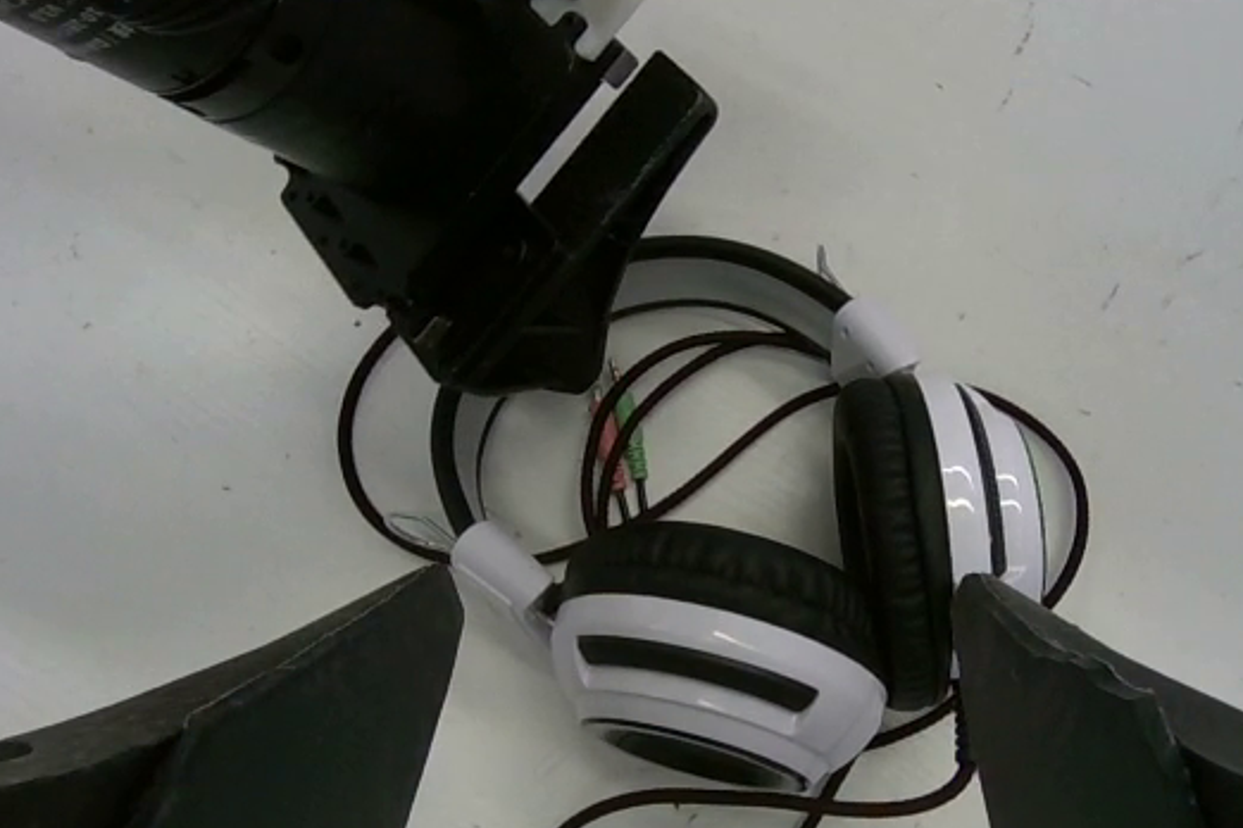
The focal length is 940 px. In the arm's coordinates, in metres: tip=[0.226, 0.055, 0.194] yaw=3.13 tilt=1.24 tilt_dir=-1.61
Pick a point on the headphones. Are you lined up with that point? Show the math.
Headphones: pixel (746, 662)
Where the gripper would land, going straight down: (690, 687)
Gap right in the image ≈ 0.014 m
Gap up in the image ≈ 0.005 m
Image right, in the arm's axes = (cos(yaw), sin(yaw)) = (cos(3.13), sin(3.13)) = (-1.000, 0.012)
Image up, in the arm's axes = (-sin(yaw), cos(yaw)) = (-0.012, -1.000)
Move = gap right × image right + gap up × image up = 0.014 × (-1.000, 0.012) + 0.005 × (-0.012, -1.000) = (-0.014, -0.005) m
Target = tip + move = (0.226, 0.055) + (-0.014, -0.005) = (0.212, 0.050) m
Length of the move = √((-0.014)² + (-0.005)²) = 0.015 m
Lined up (within 0.02 m)? 0.015 < 0.02, so yes
